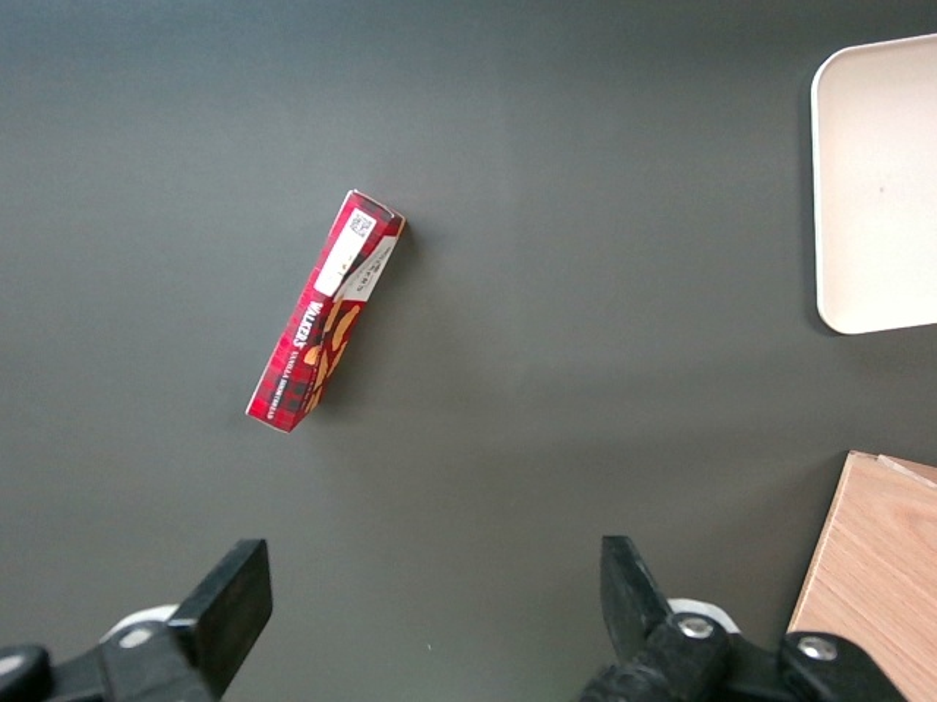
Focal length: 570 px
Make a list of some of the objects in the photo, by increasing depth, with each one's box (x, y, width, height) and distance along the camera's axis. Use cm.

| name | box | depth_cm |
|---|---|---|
| red cookie box | [246, 190, 160, 241] | 44.7 |
| white plastic tray | [811, 35, 126, 298] | 53.2 |

